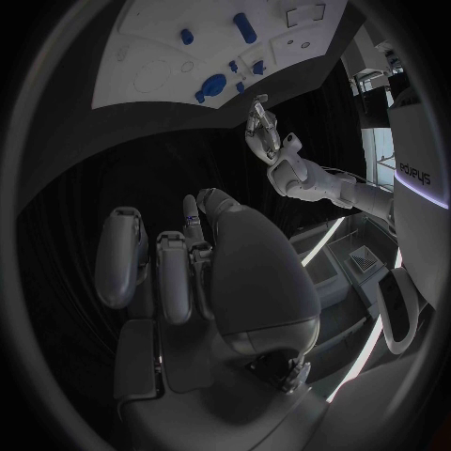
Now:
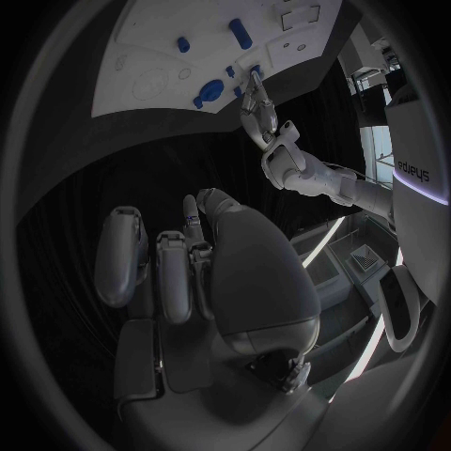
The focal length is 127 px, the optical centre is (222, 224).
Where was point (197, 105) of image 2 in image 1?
[199, 100]
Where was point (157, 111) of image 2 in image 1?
[158, 104]
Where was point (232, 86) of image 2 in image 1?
[235, 82]
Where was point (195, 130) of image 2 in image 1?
[197, 125]
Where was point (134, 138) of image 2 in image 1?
[135, 132]
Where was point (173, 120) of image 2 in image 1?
[174, 114]
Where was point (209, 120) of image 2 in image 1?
[210, 116]
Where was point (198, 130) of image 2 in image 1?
[199, 125]
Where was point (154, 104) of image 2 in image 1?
[155, 97]
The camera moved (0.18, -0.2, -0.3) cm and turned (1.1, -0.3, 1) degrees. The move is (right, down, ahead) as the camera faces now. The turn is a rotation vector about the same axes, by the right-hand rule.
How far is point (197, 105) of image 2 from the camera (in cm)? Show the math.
In image 1: (199, 100)
Lens distortion: too large to triangulate
Depth by eye ≈ 23.7 cm
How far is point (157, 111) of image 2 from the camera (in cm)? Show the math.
In image 1: (158, 104)
Lens distortion: too large to triangulate
Depth by eye ≈ 20.3 cm
